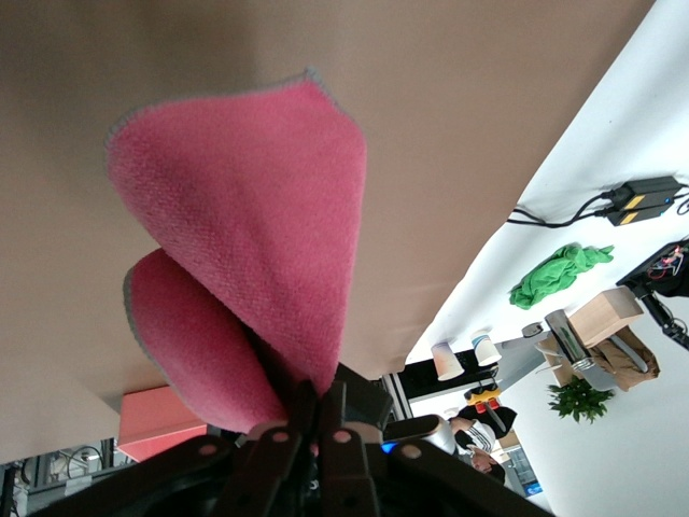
Guess how far the cloth at (248, 280) is from the lens. In cm, please. A rough figure will do. Digits only.
Answer: 15
Need depth of the point at (393, 366) from the camera. In cm, please. A rough figure will do. Digits only.
Answer: 121
Is the point at (34, 86) more than 80 centimetres from where the picture was taken? Write 1 for yes and 0 for no.
Answer: 0
